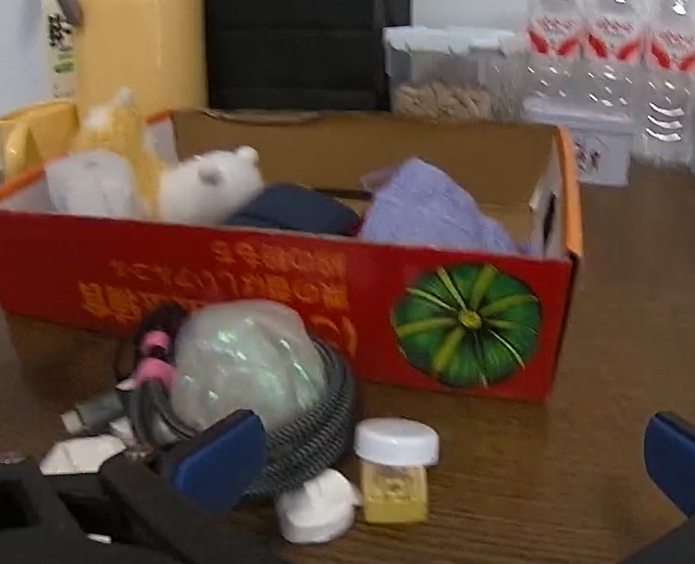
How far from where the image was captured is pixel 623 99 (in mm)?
527

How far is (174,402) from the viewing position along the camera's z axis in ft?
0.668

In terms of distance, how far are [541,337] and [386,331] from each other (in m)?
0.063

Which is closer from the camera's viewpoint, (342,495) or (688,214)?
(342,495)

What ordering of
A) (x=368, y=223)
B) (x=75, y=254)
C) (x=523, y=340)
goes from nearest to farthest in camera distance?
(x=523, y=340), (x=75, y=254), (x=368, y=223)

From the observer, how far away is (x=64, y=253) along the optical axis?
11.00 inches

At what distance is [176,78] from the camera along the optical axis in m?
0.531

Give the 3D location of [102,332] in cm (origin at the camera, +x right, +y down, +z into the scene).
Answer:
(-13.6, 2.7, 30.3)

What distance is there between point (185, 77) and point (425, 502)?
48.3cm

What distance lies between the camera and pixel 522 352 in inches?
8.91

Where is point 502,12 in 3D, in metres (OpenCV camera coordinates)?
(0.162, -0.300, 0.584)

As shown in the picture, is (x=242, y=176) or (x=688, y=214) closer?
(x=242, y=176)

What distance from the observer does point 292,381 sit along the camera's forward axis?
0.642 ft

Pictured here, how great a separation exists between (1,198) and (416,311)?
10.48 inches

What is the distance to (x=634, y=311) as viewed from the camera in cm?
30.2

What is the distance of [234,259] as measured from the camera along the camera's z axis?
0.803 ft

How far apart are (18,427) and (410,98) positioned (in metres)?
0.438

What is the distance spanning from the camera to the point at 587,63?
20.74 inches

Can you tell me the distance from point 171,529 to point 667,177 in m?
0.584

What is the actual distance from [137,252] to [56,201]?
0.074 meters

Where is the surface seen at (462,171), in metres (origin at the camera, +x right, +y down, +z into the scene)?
(0.085, -0.083, 0.428)

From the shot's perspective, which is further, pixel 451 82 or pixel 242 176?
pixel 451 82

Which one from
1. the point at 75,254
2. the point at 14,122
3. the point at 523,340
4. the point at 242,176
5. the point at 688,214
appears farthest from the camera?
the point at 14,122
